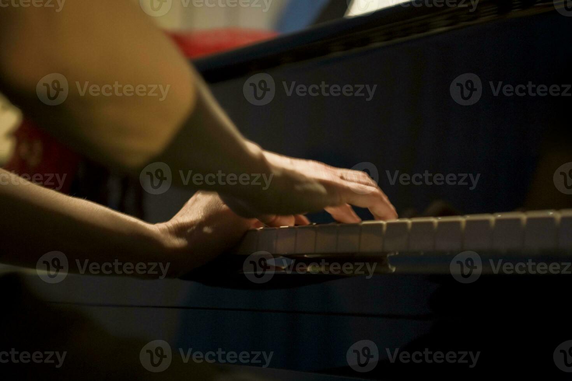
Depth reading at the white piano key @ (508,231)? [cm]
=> 54.1 cm
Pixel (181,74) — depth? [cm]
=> 55.3 cm
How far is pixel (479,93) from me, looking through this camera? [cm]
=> 63.4 cm
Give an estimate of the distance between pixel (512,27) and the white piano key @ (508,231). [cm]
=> 18.4 cm
